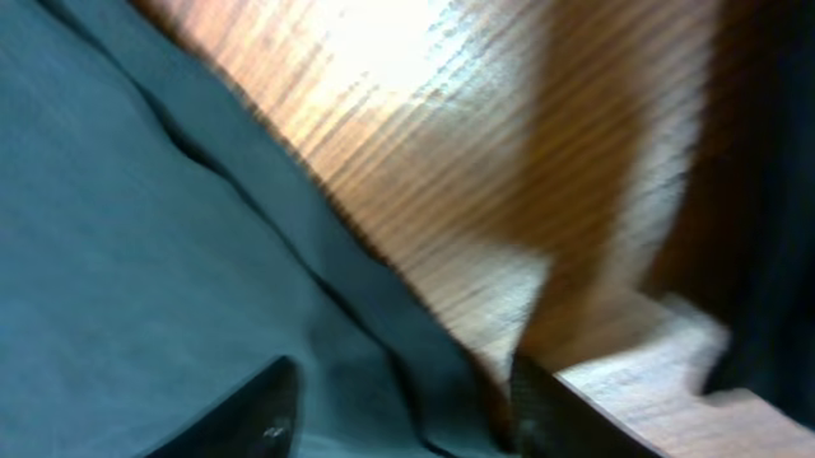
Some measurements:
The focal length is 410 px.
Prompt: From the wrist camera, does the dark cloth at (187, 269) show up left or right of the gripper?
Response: left

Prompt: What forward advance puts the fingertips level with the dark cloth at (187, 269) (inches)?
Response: 0.8

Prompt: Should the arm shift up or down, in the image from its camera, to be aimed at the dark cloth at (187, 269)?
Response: up

